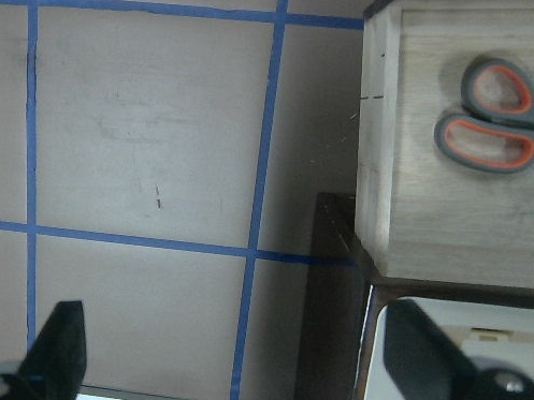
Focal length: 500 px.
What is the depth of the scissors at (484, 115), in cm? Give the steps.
Physical size ≈ 7.9 cm
Opposite edges: (484, 59), (484, 171)
Apparent size = 171 - 59 = 112 px
Distance = focal length * physical size / apparent size = 500 * 7.9 / 112 = 35.3 cm
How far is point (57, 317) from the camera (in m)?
0.131
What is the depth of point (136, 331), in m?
0.560
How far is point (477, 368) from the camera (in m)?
0.111
